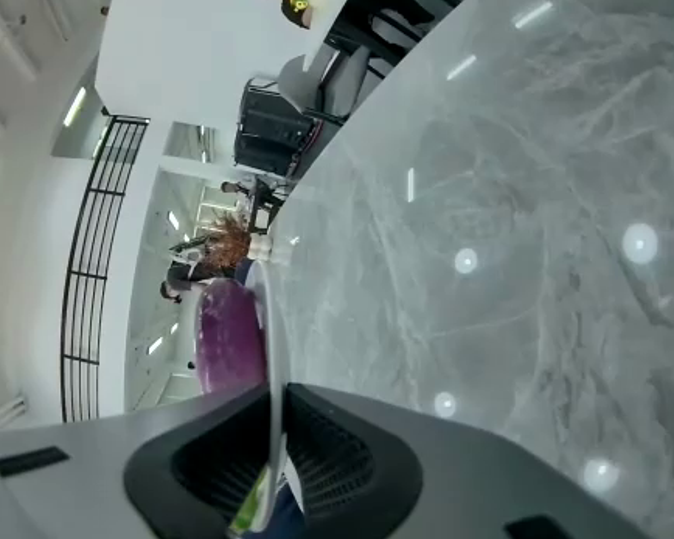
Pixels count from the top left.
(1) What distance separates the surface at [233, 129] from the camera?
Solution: approx. 337.4 cm
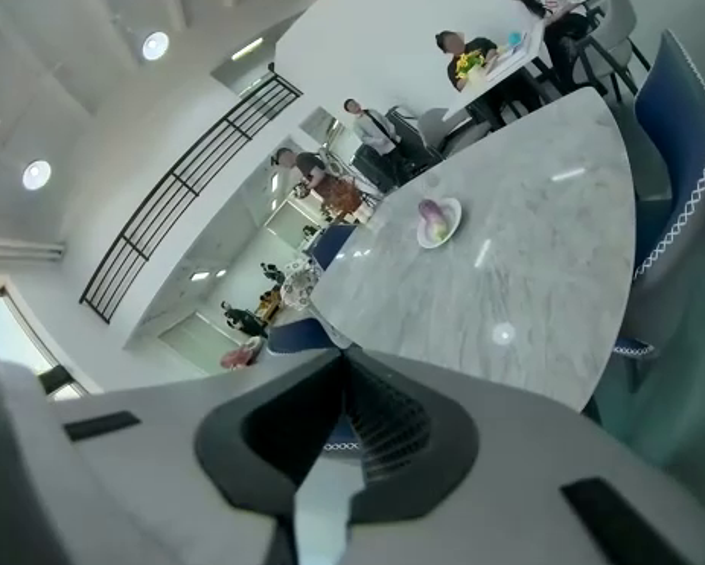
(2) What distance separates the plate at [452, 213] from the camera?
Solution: approx. 47.8 cm
